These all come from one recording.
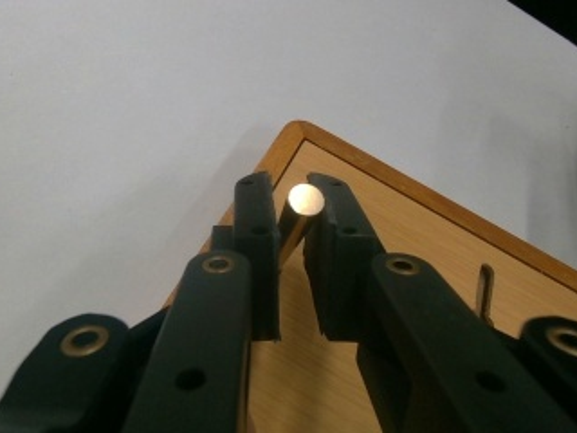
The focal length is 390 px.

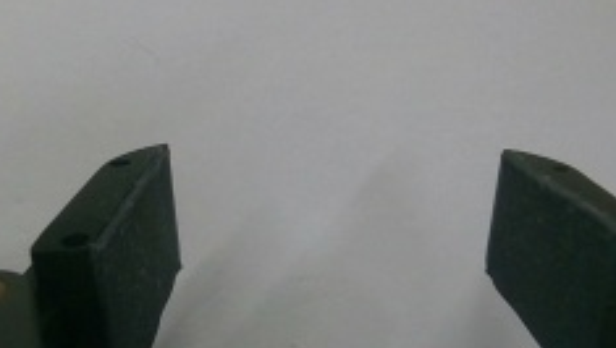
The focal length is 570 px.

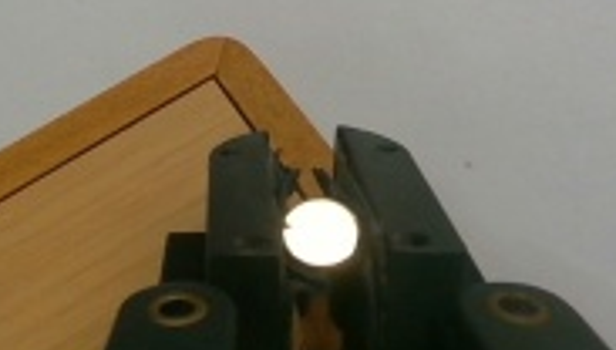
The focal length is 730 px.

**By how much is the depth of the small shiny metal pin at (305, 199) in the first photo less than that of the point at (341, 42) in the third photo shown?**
128 mm

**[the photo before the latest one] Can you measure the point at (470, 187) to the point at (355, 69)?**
46 mm

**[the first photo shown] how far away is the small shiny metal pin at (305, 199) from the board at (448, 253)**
66 mm

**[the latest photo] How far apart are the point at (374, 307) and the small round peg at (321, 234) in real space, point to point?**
13 mm

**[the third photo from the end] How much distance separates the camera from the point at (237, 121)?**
163 mm

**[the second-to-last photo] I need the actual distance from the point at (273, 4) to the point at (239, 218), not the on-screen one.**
72 mm

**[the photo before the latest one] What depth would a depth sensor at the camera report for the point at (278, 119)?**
148 mm

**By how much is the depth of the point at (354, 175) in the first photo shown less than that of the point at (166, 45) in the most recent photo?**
78 mm

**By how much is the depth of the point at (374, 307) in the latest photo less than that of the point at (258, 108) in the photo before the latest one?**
69 mm

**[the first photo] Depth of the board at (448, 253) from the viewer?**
131 mm

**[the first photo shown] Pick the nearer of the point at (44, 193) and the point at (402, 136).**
the point at (44, 193)

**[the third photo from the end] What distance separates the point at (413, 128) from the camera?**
207 mm

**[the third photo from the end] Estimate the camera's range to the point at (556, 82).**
299 mm

